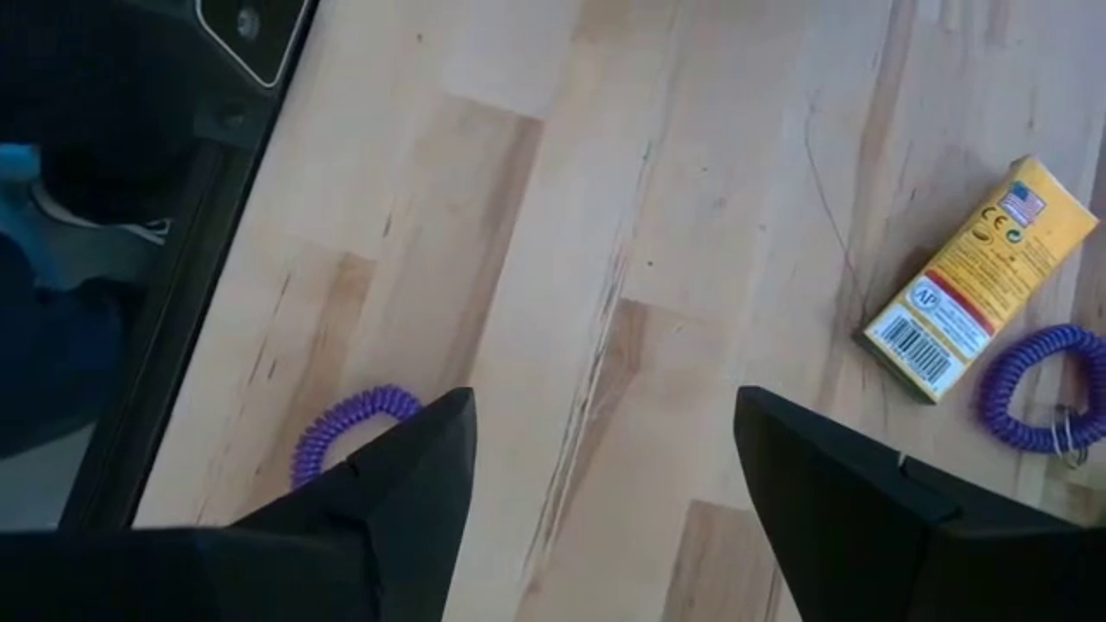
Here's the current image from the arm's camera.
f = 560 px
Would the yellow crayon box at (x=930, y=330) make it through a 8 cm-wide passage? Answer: yes
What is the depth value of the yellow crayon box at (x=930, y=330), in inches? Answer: 7.9
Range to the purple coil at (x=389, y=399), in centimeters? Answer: 19.1
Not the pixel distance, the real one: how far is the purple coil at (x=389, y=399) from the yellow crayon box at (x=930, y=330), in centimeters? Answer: 19.4
